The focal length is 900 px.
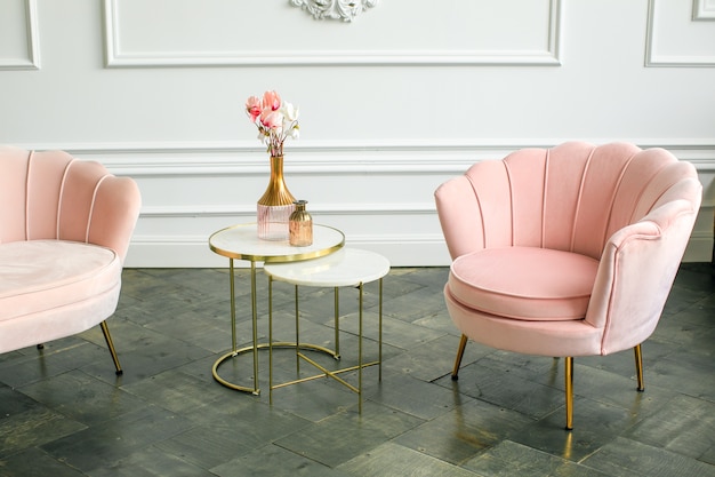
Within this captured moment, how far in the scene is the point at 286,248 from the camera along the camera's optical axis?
9.64 feet

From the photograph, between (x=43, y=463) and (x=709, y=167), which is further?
(x=709, y=167)

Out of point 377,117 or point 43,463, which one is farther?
point 377,117

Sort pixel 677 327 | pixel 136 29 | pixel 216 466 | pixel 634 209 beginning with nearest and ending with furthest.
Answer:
pixel 216 466
pixel 634 209
pixel 677 327
pixel 136 29

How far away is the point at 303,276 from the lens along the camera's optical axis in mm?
2752

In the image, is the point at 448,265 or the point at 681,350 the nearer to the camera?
the point at 681,350

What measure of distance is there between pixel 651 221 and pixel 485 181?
2.36ft

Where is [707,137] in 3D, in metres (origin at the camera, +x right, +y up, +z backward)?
(1.74, 0.50, -4.47)

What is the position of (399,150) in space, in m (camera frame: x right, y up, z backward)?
(0.20, 0.43, -4.40)

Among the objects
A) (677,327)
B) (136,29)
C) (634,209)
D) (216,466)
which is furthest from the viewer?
(136,29)

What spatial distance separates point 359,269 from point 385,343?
0.68 m

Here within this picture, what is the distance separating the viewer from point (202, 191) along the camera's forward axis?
4.43m

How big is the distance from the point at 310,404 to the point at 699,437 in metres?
1.18

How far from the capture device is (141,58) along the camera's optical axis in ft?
14.0

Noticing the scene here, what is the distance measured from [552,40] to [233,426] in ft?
8.39

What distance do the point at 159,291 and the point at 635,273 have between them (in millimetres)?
2280

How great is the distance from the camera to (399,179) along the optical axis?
14.5ft

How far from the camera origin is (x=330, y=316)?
3.71m

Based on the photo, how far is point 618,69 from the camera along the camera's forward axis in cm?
438

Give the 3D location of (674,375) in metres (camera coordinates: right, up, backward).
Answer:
(1.10, -0.48, -3.12)

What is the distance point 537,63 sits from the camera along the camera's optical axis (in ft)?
14.2

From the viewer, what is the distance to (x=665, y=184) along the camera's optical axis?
112 inches

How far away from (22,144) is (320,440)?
256 centimetres
